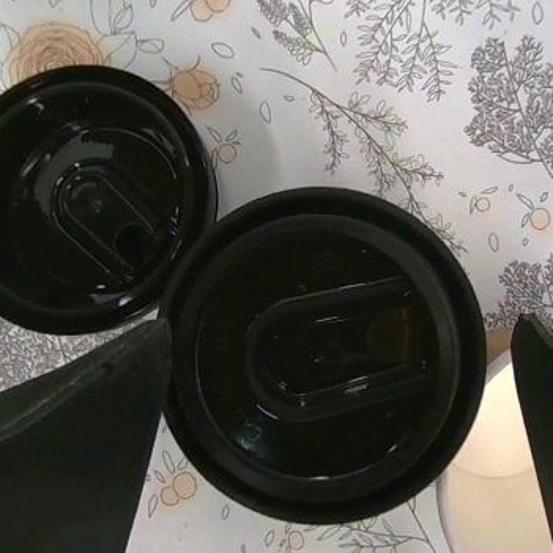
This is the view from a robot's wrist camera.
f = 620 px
Question: For alignment with the lidless tan cup seen at (501, 512), is a left correction of the hand required? (yes/no)
Answer: no

Question: What is the distance that the fingertips are from the takeout coffee seen at (323, 350)?
Answer: I'd put it at 14 mm.

